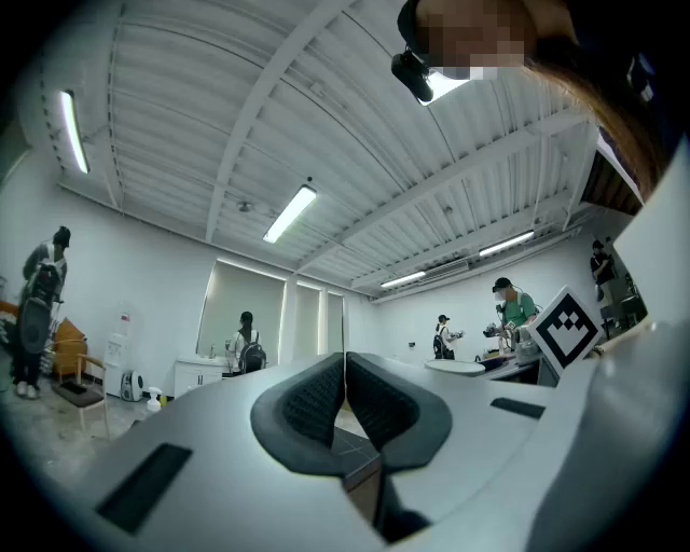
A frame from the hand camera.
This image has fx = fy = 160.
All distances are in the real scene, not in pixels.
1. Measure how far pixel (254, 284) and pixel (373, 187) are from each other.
My estimate is 3261 millimeters.
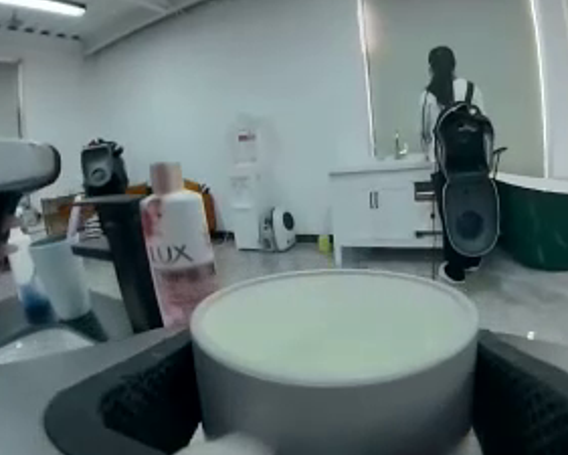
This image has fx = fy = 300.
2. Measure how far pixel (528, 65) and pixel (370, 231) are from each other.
My estimate is 2241 millimeters.
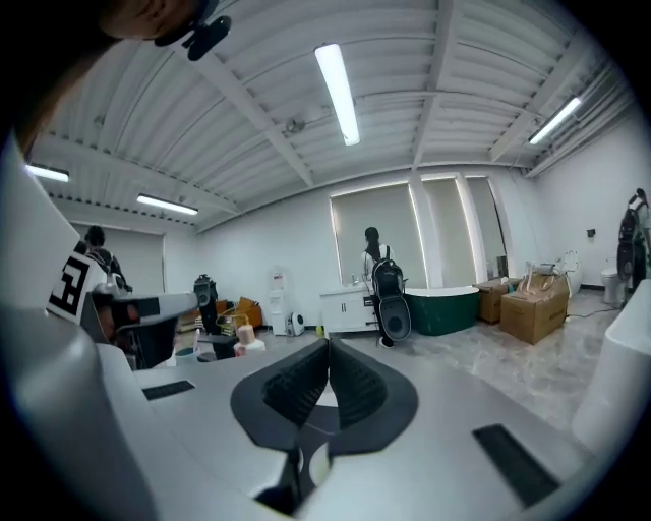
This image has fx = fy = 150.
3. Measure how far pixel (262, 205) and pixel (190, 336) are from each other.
My estimate is 3660 millimeters.
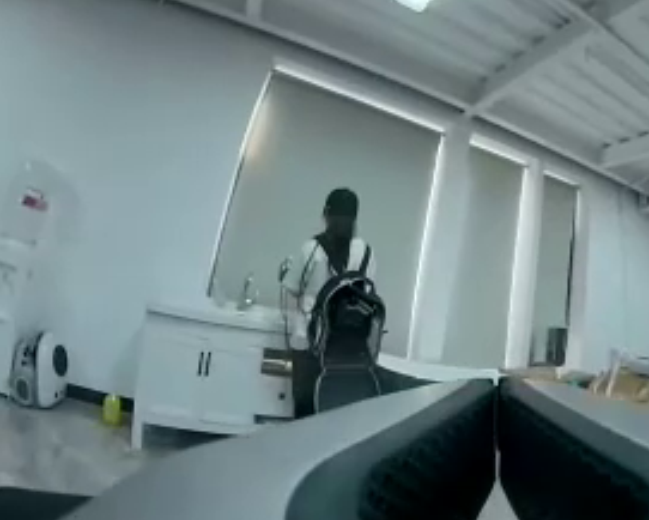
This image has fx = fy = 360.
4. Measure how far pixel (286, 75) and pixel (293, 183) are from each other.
My estimate is 986 millimeters.
